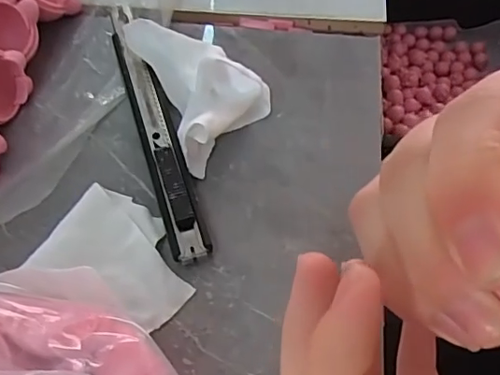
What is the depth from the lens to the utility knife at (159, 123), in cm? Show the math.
Edges: (117, 8), (195, 260)
True span parallel to the image plane ≈ 11.2 cm
Apparent span = sqrt((195 - 117)^2 + (260 - 8)^2) = 264 px
Focal length ≈ 520 px
Distance = focal length * true span / apparent span = 520 * 11.2 / 264 = 22.1 cm
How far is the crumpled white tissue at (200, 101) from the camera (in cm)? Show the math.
Edges: (128, 22), (204, 177)
True span parallel to the image plane ≈ 7.4 cm
Apparent span = sqrt((204 - 128)^2 + (177 - 22)^2) = 173 px
Distance = focal length * true span / apparent span = 520 * 7.4 / 173 = 22.2 cm
